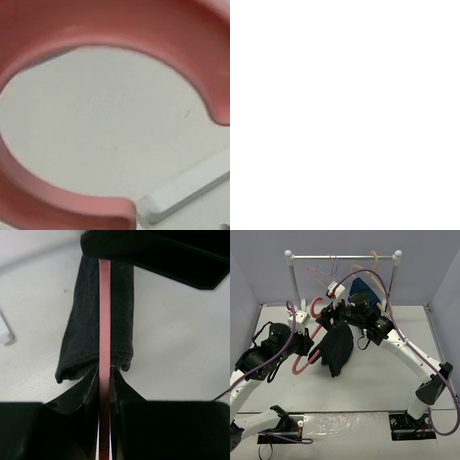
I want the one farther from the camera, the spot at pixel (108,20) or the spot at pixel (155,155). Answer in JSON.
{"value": "spot at pixel (155,155)"}
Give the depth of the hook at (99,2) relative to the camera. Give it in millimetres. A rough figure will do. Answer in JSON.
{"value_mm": 69}
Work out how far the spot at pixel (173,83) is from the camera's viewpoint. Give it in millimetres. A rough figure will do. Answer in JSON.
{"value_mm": 683}
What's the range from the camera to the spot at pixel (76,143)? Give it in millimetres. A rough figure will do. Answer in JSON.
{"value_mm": 625}
